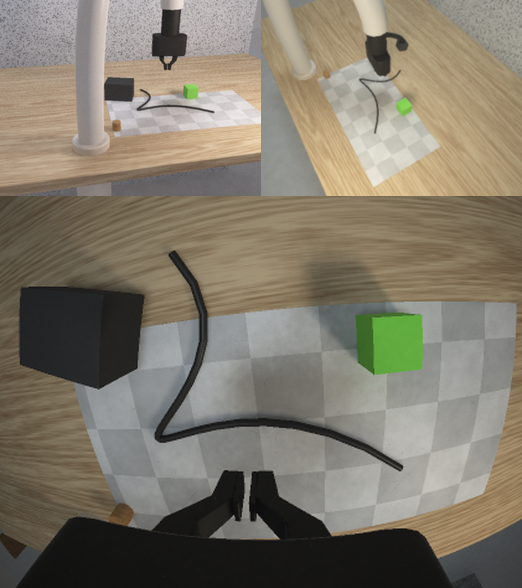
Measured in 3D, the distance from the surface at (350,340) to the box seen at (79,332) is 195mm.
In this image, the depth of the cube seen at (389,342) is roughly 159mm.
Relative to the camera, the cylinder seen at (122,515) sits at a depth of 250mm.
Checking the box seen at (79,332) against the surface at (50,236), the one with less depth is the box seen at (79,332).
